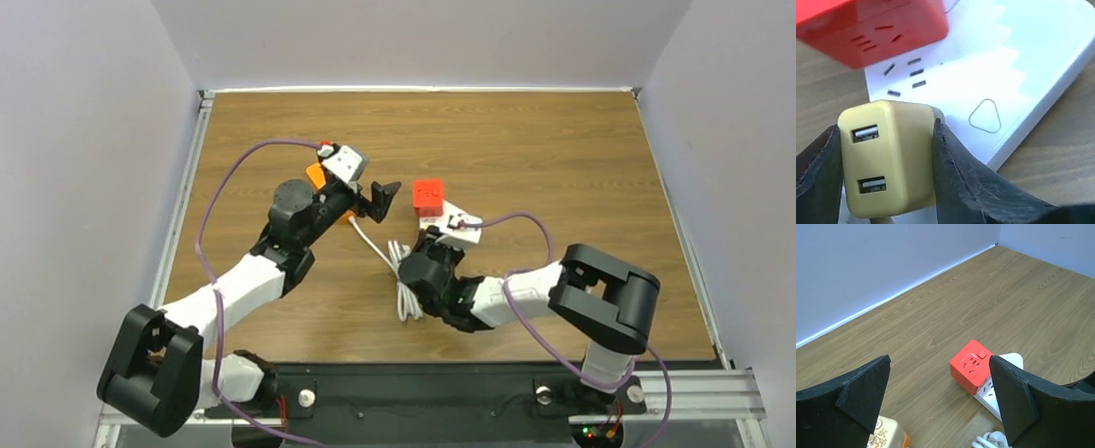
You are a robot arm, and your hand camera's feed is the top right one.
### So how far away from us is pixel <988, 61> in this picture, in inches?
Around 7.5 in.

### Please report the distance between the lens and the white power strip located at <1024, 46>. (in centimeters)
Around 18.8 cm.

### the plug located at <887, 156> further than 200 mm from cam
No.

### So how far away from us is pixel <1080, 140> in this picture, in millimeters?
Around 187 mm.

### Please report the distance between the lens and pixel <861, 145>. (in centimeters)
Around 13.5 cm.

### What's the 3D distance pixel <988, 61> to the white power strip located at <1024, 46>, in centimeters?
Around 1.9 cm.

